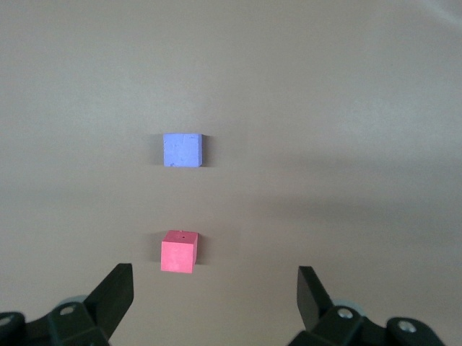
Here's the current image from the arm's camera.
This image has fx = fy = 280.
[request] Find the depth of the pinkish-red block. Round it.
[reply] 0.52 m
[request] Confirm or deny: the pinkish-red block is wider than 0.1 m. Return a boolean.
[reply] False
